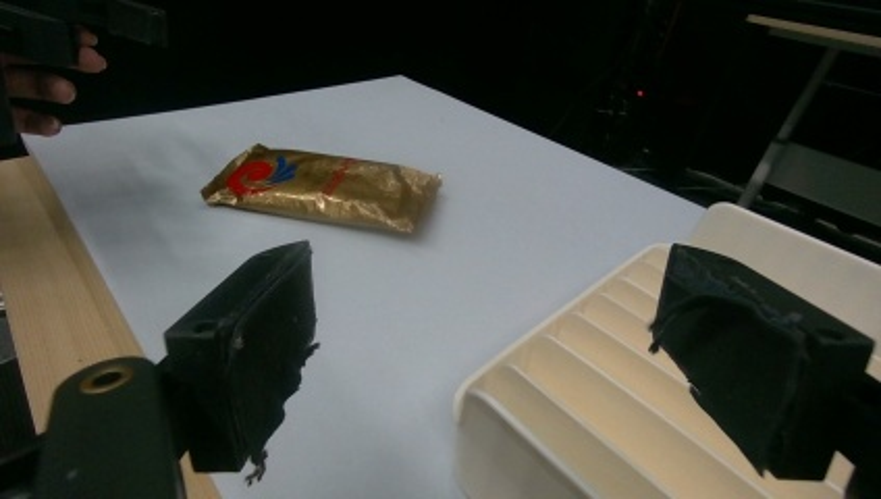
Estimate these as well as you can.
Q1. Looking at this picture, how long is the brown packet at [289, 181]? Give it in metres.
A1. Roughly 0.192 m.

